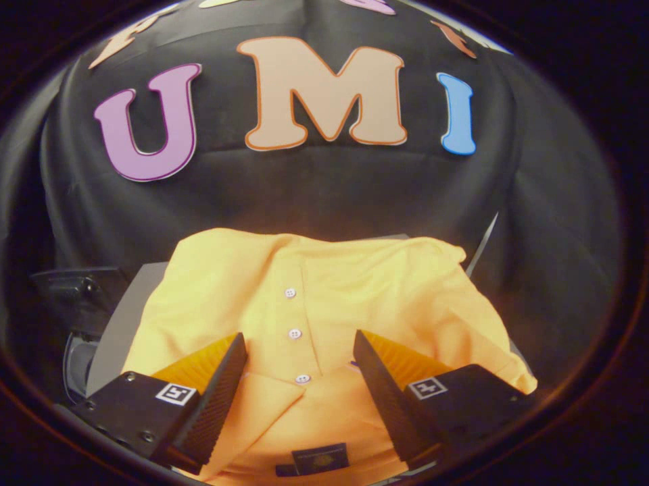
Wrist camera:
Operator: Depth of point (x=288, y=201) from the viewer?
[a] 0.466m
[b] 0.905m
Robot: [a]
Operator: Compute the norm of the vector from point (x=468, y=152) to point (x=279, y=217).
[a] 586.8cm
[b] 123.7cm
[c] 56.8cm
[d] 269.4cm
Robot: [c]
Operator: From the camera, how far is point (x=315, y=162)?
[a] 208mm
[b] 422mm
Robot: [b]
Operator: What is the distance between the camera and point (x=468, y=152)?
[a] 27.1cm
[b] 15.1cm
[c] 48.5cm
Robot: [c]
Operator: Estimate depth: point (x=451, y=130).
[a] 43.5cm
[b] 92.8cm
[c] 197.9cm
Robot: [a]
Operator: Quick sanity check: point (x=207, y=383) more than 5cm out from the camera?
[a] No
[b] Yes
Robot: [b]
